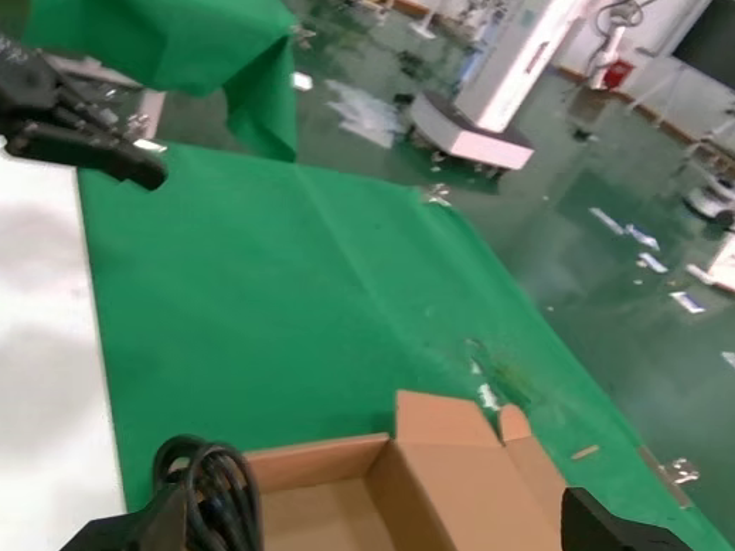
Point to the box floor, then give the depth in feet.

x=327, y=536, 1.3 ft

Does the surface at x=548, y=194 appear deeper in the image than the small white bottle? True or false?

can't see any small white bottle

